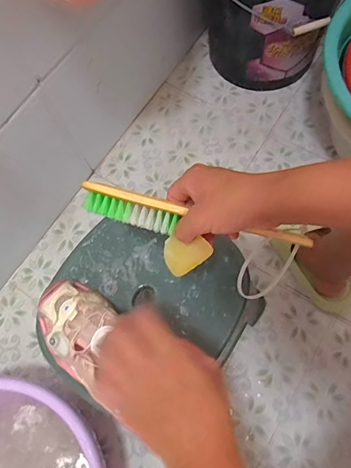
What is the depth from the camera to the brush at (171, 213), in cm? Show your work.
Edge pixels: (83, 188), (312, 247)
Actual size across the line of sight ~ 21.0 cm
Size in pixels = sqrt((312 - 83)**2 + (247 - 188)**2) = 236 px
Focal length ~ 380 px
Distance from the camera = focal length * actual size / size in pixels = 380 * 21.0 / 236 = 33.8 cm
